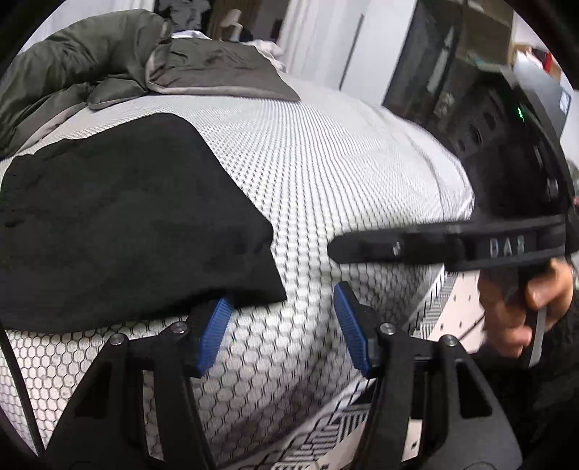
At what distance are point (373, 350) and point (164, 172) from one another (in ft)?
0.66

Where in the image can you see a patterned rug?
[326,434]

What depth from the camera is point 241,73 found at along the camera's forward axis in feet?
1.96

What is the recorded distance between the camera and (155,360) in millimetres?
56

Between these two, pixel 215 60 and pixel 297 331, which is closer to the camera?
pixel 297 331

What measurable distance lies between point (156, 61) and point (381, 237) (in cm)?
75.7

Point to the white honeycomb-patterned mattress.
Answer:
(326, 174)

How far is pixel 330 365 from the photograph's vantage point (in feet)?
0.37

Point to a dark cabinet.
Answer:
(452, 72)

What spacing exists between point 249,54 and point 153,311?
3.453ft

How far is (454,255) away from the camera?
78 mm

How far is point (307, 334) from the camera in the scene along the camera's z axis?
123 mm

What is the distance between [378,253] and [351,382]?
0.256 ft

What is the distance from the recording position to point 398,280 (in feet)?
0.52

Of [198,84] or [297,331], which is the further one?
[198,84]

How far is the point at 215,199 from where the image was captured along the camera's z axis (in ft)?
0.54

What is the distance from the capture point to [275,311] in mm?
130

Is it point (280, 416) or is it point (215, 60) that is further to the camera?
point (215, 60)

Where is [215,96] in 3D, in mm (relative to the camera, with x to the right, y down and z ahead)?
(-187, -364, 511)

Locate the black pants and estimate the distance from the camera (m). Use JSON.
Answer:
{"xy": [119, 213], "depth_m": 0.133}

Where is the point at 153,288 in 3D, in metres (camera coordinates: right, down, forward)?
(-0.072, 0.032, 0.106)
